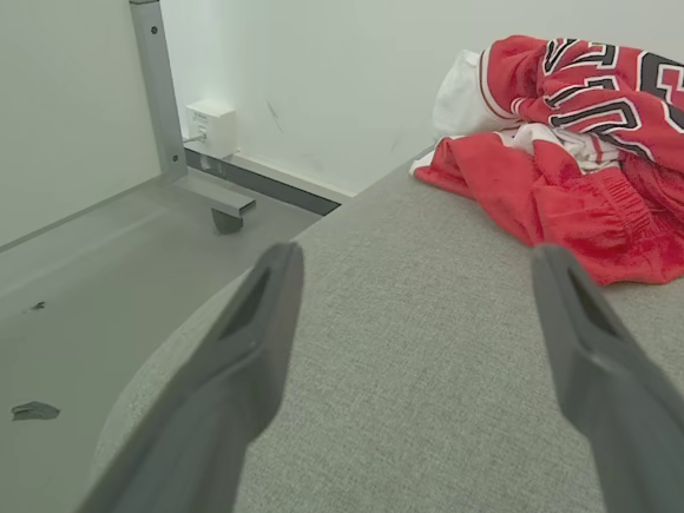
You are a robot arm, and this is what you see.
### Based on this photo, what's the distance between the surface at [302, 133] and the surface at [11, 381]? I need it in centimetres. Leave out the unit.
57.5

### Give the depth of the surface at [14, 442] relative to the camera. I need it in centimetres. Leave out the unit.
68.4

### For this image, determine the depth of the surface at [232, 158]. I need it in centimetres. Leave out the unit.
113.1

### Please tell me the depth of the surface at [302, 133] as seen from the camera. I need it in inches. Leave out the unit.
40.0

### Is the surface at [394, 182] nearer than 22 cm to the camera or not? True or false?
false

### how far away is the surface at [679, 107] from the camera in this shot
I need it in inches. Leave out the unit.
14.3

